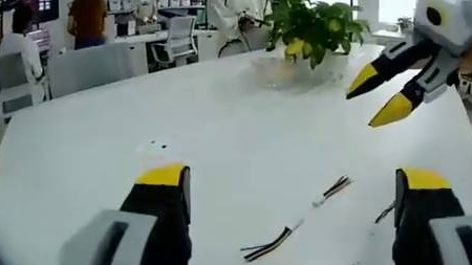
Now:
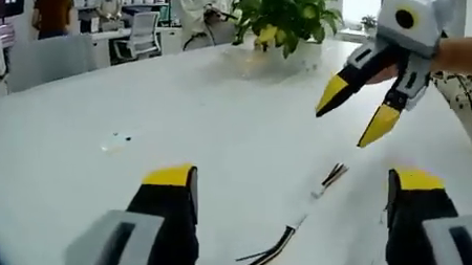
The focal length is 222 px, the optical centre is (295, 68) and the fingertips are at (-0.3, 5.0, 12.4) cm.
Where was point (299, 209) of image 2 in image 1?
[299, 213]
